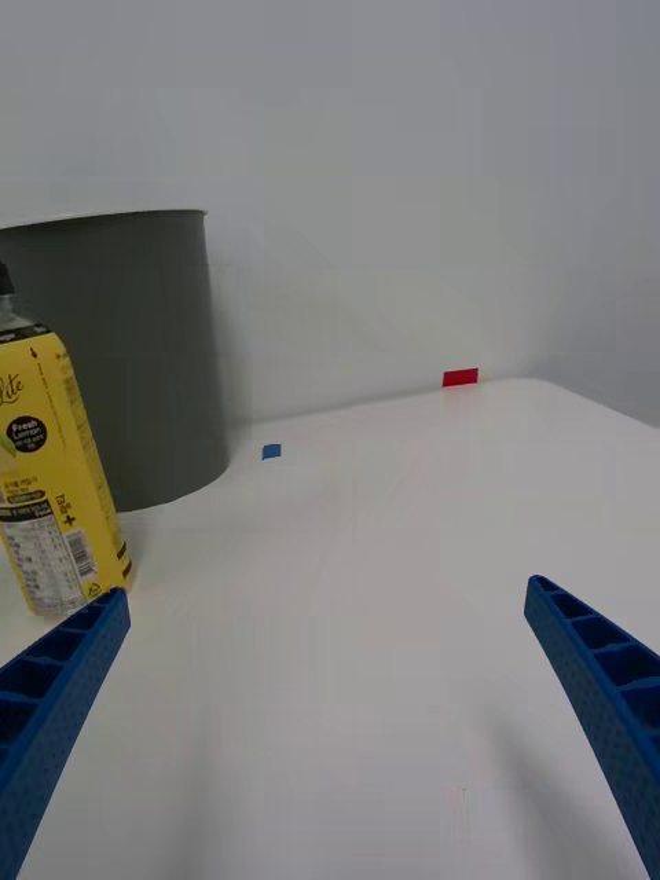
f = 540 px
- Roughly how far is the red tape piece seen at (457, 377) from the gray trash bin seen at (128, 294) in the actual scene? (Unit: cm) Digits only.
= 40.7
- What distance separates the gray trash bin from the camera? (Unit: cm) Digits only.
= 39.4
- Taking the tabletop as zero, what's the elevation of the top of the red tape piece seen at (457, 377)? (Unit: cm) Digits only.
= 1.6
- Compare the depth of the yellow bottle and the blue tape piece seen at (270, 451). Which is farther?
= blue tape piece
